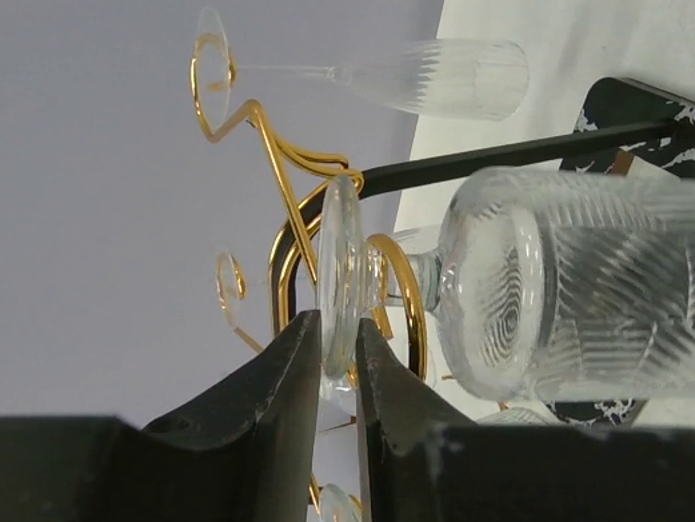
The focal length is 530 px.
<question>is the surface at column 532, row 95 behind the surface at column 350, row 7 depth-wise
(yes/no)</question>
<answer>No.</answer>
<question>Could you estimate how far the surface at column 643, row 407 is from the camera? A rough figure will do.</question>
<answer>38 cm.</answer>
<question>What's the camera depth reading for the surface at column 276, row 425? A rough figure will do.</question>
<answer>8 cm.</answer>
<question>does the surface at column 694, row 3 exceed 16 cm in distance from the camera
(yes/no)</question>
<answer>Yes.</answer>
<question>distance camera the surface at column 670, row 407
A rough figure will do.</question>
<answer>36 cm.</answer>
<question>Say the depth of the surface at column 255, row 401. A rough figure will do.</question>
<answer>8 cm.</answer>
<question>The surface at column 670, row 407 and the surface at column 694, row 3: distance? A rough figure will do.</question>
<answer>27 cm.</answer>
